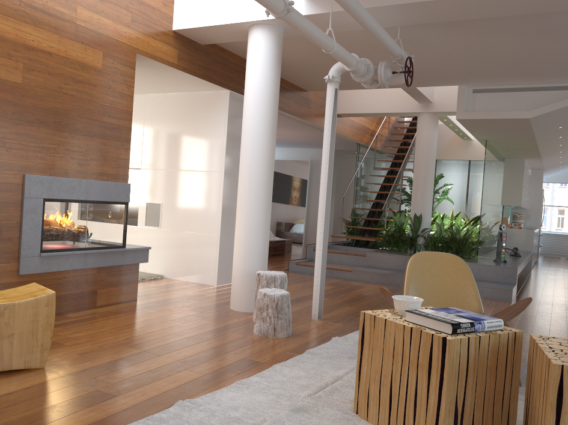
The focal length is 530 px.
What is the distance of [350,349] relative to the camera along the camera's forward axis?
12.6 feet

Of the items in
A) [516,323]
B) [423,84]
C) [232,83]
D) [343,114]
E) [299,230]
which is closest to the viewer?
[516,323]

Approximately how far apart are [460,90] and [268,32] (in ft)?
10.7

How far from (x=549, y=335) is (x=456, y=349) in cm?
315

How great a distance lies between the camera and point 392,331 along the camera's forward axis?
241 centimetres

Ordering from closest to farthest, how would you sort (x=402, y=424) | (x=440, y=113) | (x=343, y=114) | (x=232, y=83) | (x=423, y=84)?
1. (x=402, y=424)
2. (x=232, y=83)
3. (x=423, y=84)
4. (x=440, y=113)
5. (x=343, y=114)

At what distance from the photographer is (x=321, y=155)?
12.6 metres

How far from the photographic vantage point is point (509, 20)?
457cm

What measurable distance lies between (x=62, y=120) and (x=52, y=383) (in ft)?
7.11

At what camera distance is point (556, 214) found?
1536 centimetres

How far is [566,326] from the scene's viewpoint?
5.22 meters

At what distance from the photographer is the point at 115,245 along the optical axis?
472cm

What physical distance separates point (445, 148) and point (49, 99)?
998 centimetres

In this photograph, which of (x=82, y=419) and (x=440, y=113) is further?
(x=440, y=113)

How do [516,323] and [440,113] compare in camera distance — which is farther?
[440,113]

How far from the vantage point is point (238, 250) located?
4.89 m

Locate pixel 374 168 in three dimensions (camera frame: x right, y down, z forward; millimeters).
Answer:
(1798, -881, 10641)

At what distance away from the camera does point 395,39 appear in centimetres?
476

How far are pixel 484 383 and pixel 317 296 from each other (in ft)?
8.20

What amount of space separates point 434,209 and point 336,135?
4119mm

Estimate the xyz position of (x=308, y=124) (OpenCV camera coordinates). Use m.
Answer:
(0.39, -1.40, 8.48)

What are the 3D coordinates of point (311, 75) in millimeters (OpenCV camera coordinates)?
(362, -1793, 6992)

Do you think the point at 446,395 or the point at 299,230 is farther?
the point at 299,230
